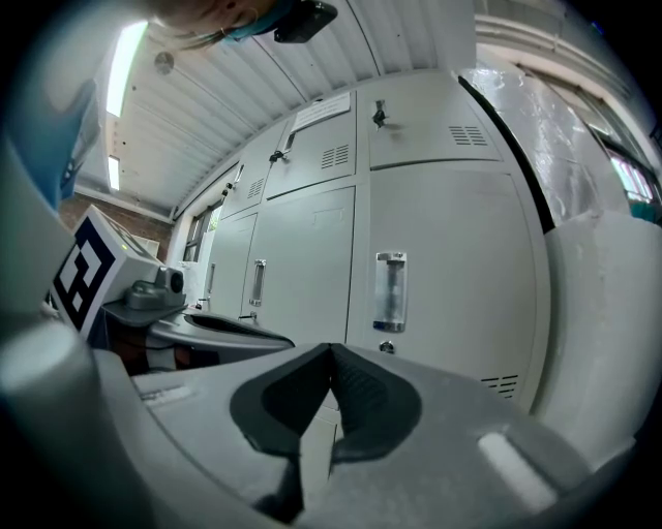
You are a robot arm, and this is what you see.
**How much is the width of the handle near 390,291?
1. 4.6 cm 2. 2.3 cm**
1

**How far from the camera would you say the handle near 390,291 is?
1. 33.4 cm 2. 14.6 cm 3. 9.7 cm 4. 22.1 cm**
4

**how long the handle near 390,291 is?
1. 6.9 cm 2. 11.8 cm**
2

